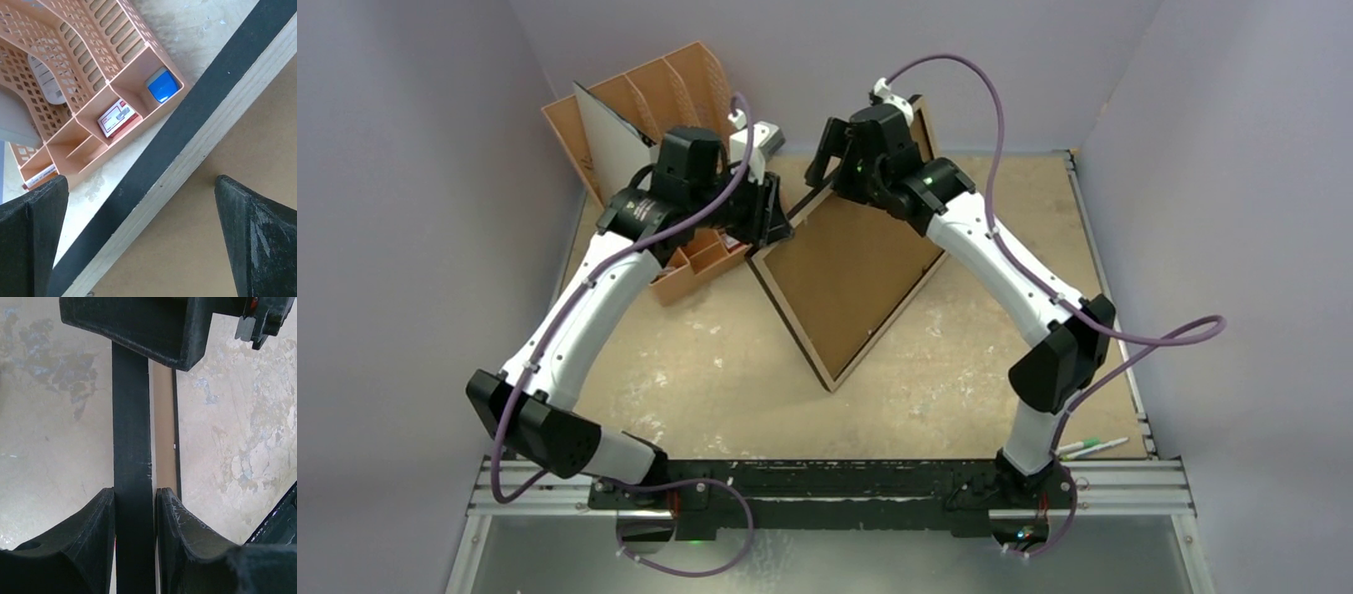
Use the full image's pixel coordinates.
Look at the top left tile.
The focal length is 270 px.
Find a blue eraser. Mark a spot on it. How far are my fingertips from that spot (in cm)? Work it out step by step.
Where the fingertips would meet: pixel (141, 180), depth ~ 15.0 cm
Blue eraser: pixel (162, 85), depth ~ 42.9 cm
Forward = object depth - fingertip depth = 42.9 - 15.0 = 27.9 cm
Right of the fingertips ~ 3.1 cm
Down from the fingertips ~ -12.3 cm
Total distance = sqrt(forward**2 + right**2 + down**2) = sqrt(27.9**2 + 3.1**2 + (-12.3)**2) = 30.6 cm
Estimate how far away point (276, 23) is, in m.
0.10
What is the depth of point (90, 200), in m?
0.53
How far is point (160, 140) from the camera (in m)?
0.12
